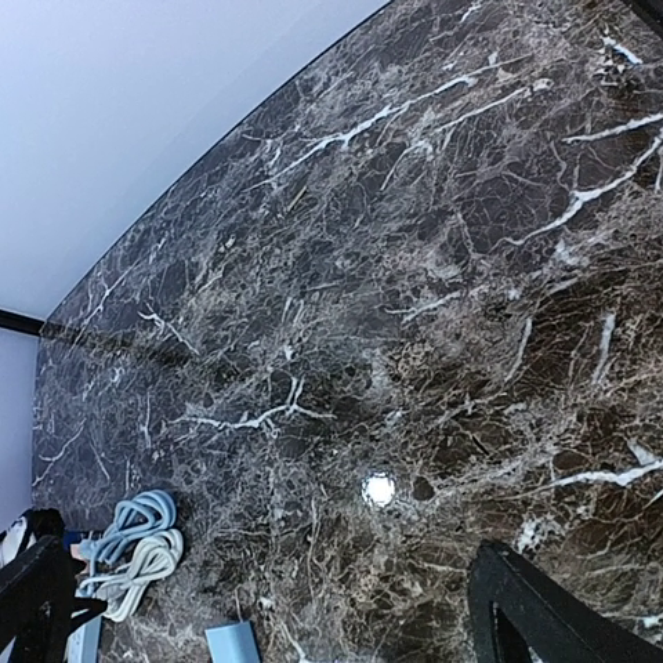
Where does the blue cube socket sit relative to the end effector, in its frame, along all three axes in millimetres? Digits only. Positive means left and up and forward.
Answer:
[35, -294, 132]
